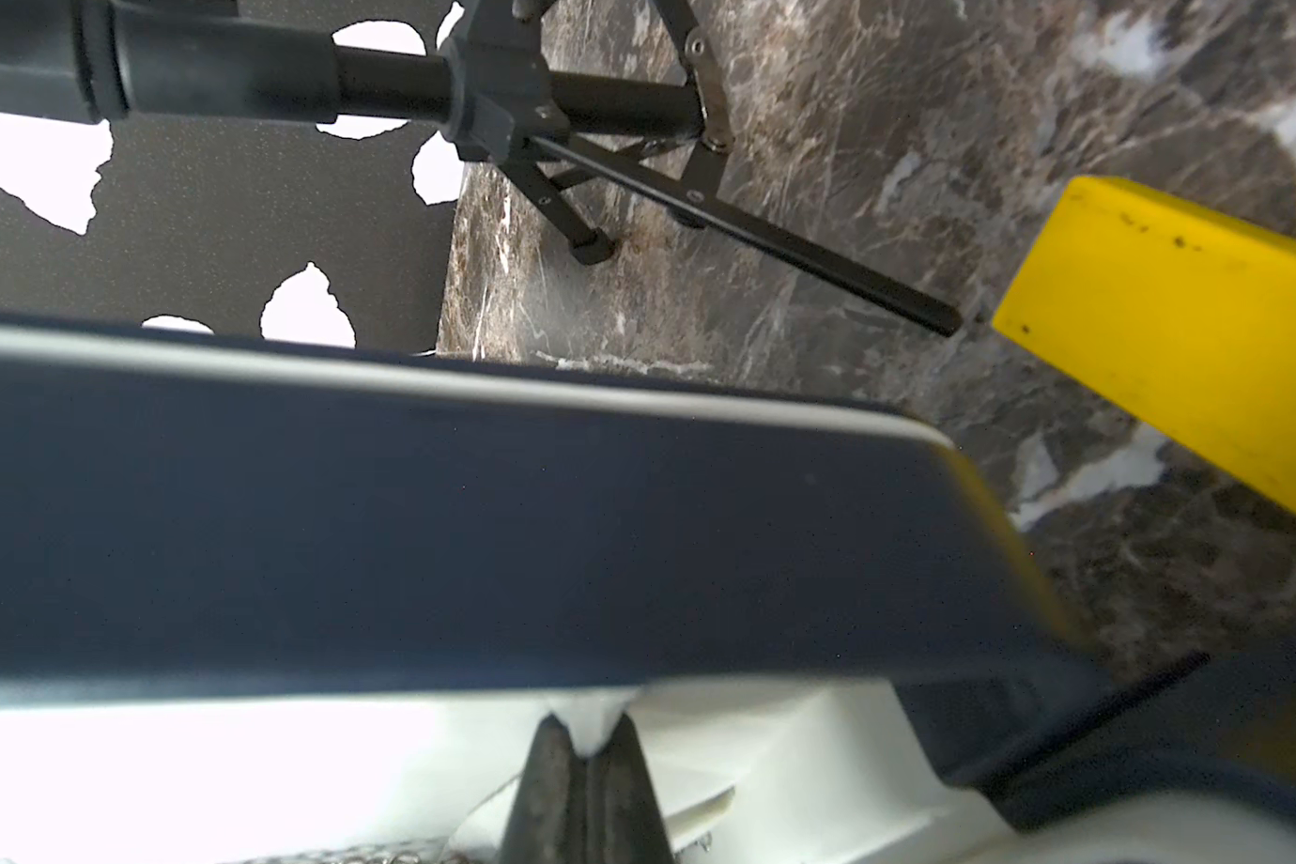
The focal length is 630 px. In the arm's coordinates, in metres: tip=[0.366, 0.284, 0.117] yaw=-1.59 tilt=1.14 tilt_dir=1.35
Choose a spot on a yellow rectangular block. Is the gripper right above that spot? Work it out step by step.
Yellow rectangular block: at (1244, 361)
Going straight down, the gripper lands at: (1011, 571)
Error right in the image ~ 0.030 m
Error up in the image ~ 0.052 m
Image right, in the arm's axes = (cos(yaw), sin(yaw)) = (cos(-1.59), sin(-1.59)) = (-0.019, -1.000)
Image up, in the arm's axes = (-sin(yaw), cos(yaw)) = (1.000, -0.019)
Move = error right * image right + error up * image up = 0.030 * (-0.019, -1.000) + 0.052 * (1.000, -0.019) = (0.051, -0.031) m
Target = tip + move = (0.366, 0.284) + (0.051, -0.031) = (0.417, 0.253) m
Distance to move = sqrt(0.051**2 + (-0.031)**2) = 0.060 m
Lined up (within 0.02 m)? 0.060 >= 0.02, so no
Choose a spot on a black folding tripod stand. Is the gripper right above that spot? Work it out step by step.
Black folding tripod stand: at (619, 118)
Going straight down, the gripper lands at: (1011, 571)
Error right in the image ~ -0.094 m
Error up in the image ~ 0.091 m
Image right, in the arm's axes = (cos(yaw), sin(yaw)) = (cos(-1.59), sin(-1.59)) = (-0.019, -1.000)
Image up, in the arm's axes = (-sin(yaw), cos(yaw)) = (1.000, -0.019)
Move = error right * image right + error up * image up = -0.094 * (-0.019, -1.000) + 0.091 * (1.000, -0.019) = (0.093, 0.092) m
Target = tip + move = (0.366, 0.284) + (0.093, 0.092) = (0.459, 0.376) m
Distance to move = sqrt(0.093**2 + 0.092**2) = 0.131 m
Lined up (within 0.02 m)? 0.131 >= 0.02, so no
